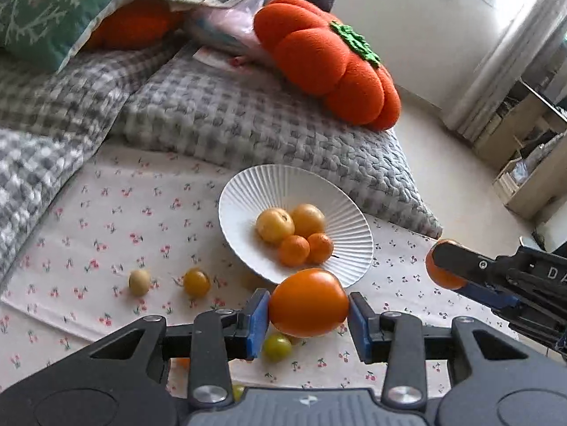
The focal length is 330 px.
Suppose the lens faces south horizontally: is the cherry-print cloth seen at x=134, y=209 more to the west or east of the image centre?
=> east
If the cherry-print cloth seen at x=134, y=209 gets towed away from the middle of the image, which side goes last, left or right?
=> right
